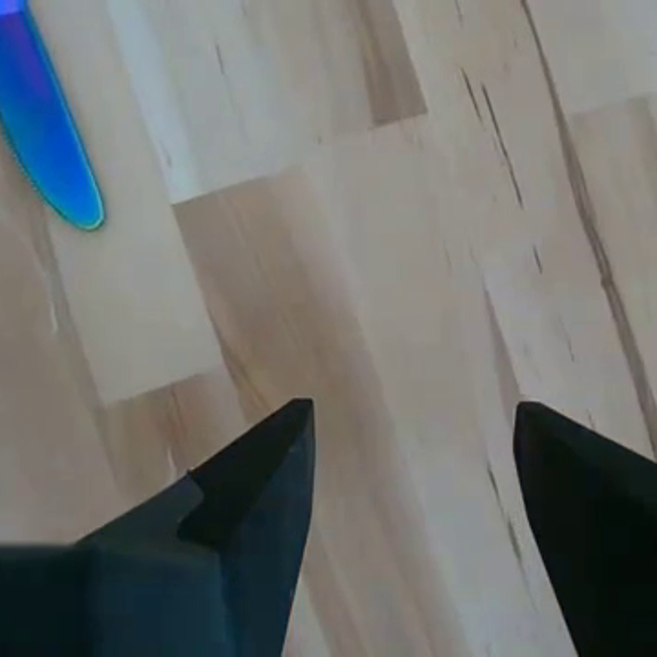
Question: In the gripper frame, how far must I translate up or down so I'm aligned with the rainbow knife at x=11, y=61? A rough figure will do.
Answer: 7 cm up

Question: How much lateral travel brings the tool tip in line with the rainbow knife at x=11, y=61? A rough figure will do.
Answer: 12 cm left

